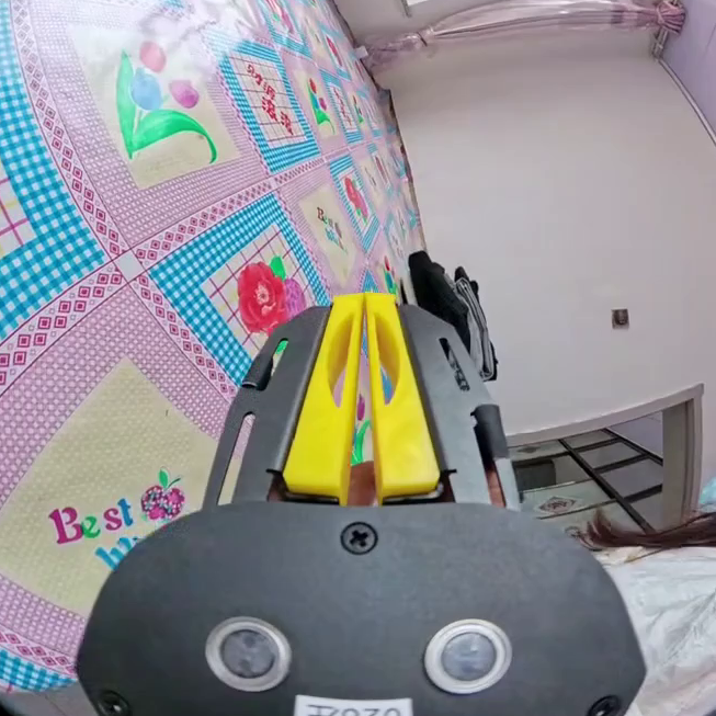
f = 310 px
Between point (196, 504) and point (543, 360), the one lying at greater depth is point (543, 360).
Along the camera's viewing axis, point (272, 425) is 7.7 cm out.
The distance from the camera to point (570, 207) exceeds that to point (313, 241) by 64.4 cm.
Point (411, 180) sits 132.6 cm from the camera.
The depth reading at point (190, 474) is 19.9 cm.
